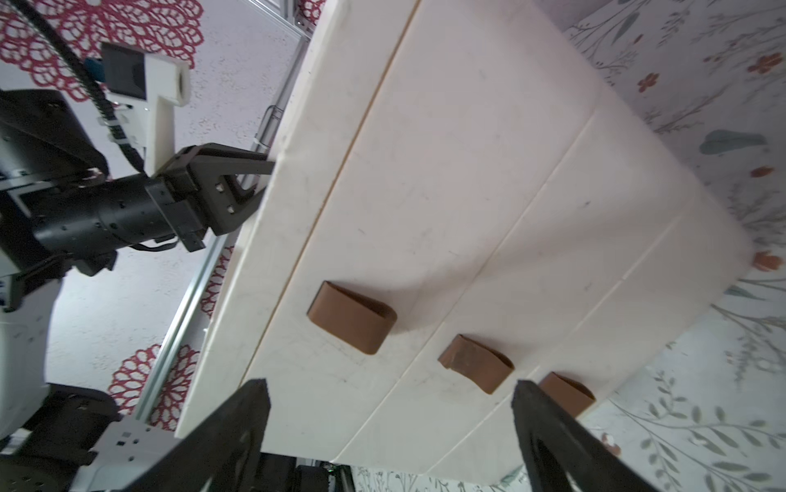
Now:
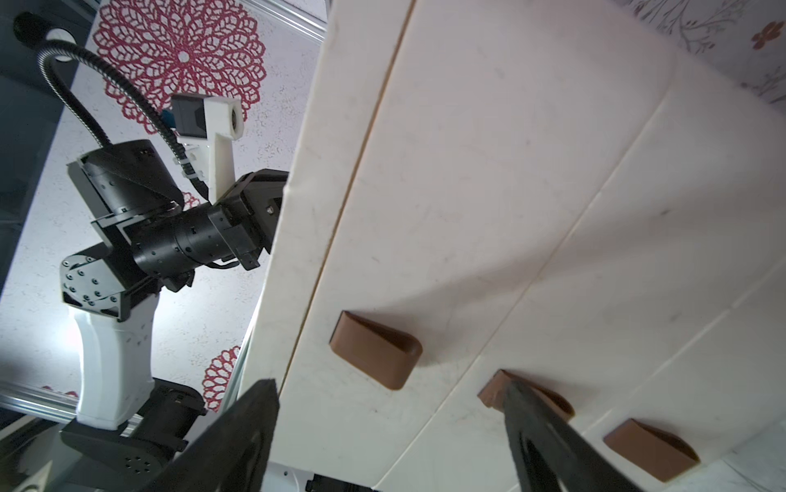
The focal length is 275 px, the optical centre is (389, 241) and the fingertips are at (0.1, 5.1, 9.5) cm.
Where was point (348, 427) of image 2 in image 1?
[316, 399]
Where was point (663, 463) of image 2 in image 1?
[574, 404]
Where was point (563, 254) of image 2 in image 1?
[515, 233]
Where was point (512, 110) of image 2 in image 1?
[488, 108]
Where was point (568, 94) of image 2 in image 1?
[529, 101]
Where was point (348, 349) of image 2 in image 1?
[326, 318]
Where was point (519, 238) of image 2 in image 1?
[483, 218]
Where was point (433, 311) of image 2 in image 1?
[407, 283]
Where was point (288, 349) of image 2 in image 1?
[263, 321]
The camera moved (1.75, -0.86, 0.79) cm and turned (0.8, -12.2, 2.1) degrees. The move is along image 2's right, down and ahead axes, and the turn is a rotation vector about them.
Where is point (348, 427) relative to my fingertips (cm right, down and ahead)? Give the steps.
Match in image 1: (316, 399)
Lens distortion: small
Without the rotation = (316, 399) rotated by (-0.8, 12.2, -2.1) degrees = (382, 401)
Parallax in x = 382 - 348 = 34 px
Pixels from centre = 382 - 389 = -7 px
Depth = (focal length · move right - pixels from centre · move ahead) / parallax = (275 · 1.75 - (-7) · 0.79) / 34 = (481.25 - (-5.53)) / 34 = 486.78 / 34 = 14.3 cm
Right of the camera ≈ -2.1 cm
Down from the camera ≈ 9.0 cm
From the fingertips = (right, down, depth) - fingertips = (-2.1, 9.0, 14.3) - (0.1, 5.1, 9.5) = (-2.2, 3.9, 4.8) cm
Between the fingers? no
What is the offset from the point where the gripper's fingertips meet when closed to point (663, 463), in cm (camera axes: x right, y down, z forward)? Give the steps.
Match in image 1: (574, 404)
Lens distortion: small
Without the rotation = (574, 404) rotated by (-0.8, 12.2, -2.1) degrees = (685, 433)
Parallax in y = 433 - 463 = -30 px
Pixels from centre = 433 - 241 = 192 px
Depth = (focal length · move down - pixels from centre · move ahead) / parallax = (275 · (-0.86) - 192 · 0.79) / (-30) = (-236.5 - 151.68) / (-30) = -388.18 / (-30) = 12.9 cm
Right of the camera ≈ 12.9 cm
Down from the camera ≈ 9.8 cm
From the fingertips = (right, down, depth) - fingertips = (12.9, 9.8, 12.9) - (0.1, 5.1, 9.5) = (12.8, 4.7, 3.4) cm
Between the fingers? no
